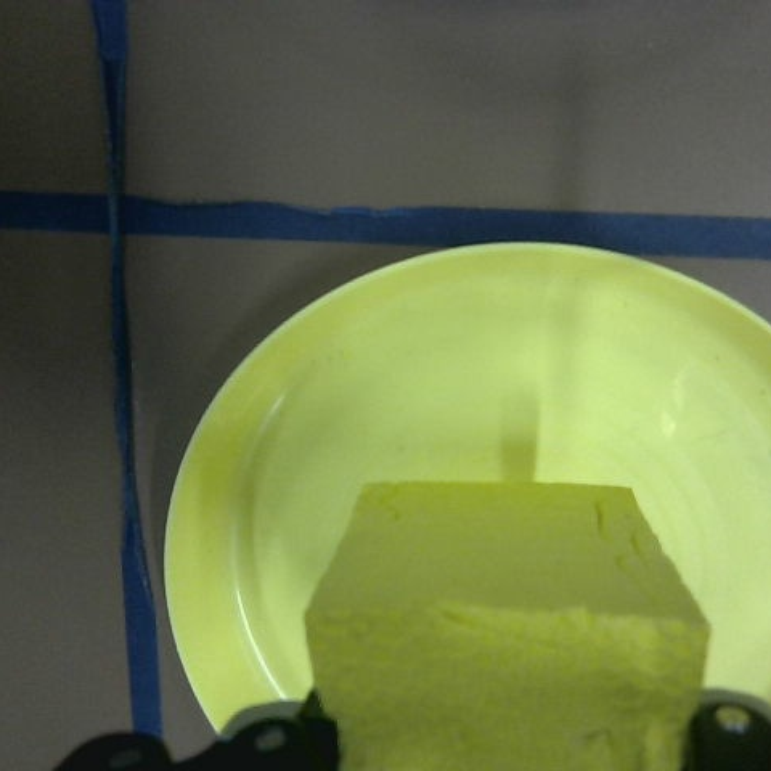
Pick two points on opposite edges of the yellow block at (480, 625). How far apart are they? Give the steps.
Real size ≈ 6.3 cm
Edge pixels: (305, 625), (707, 625)
Apparent size = 707 − 305 = 402 px
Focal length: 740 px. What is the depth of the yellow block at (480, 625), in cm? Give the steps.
Distance = focal length × real size / apparent size = 740 × 6.3 / 402 = 11.6 cm
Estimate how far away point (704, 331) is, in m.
0.187
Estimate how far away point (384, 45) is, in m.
0.186
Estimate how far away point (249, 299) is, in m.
0.202
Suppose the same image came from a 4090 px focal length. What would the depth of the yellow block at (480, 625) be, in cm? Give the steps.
Distance = focal length × real size / apparent size = 4090 × 6.3 / 402 = 64.1 cm
